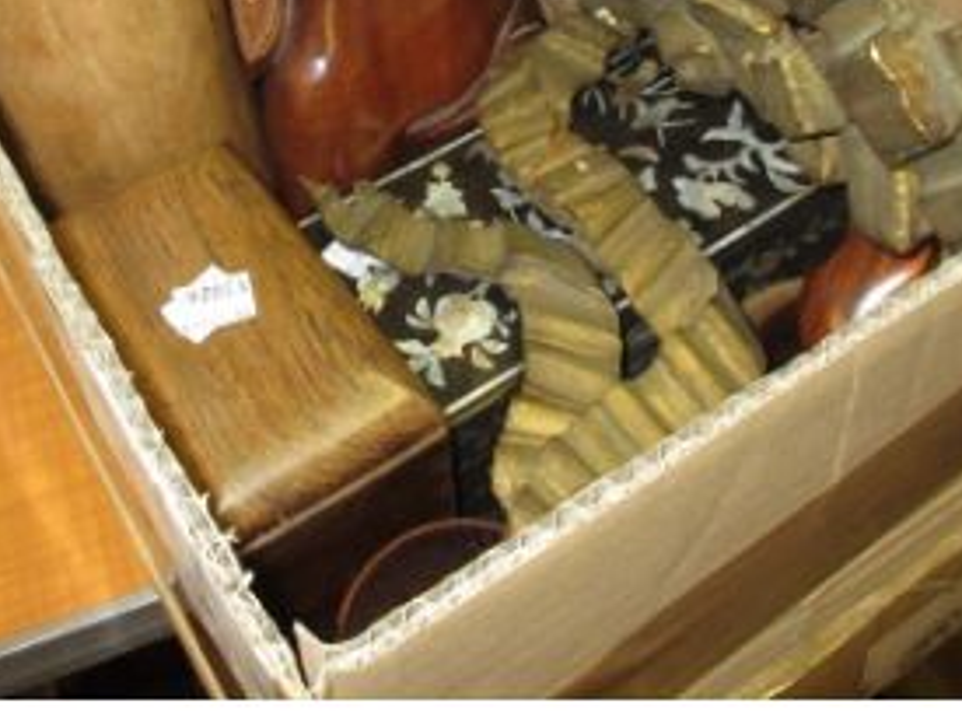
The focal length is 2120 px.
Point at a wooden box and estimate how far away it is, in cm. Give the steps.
Location: (264, 379)
Endpoints: (138, 183), (372, 554)
Span in the image = sqrt((372 - 138)^2 + (554 - 183)^2) = 439 px
True span: about 16.3 cm
Distance from the camera = focal length * true span / span in the image = 2120 * 16.3 / 439 = 78.7 cm
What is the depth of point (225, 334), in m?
0.794
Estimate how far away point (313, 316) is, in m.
0.799
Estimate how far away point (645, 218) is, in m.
0.866
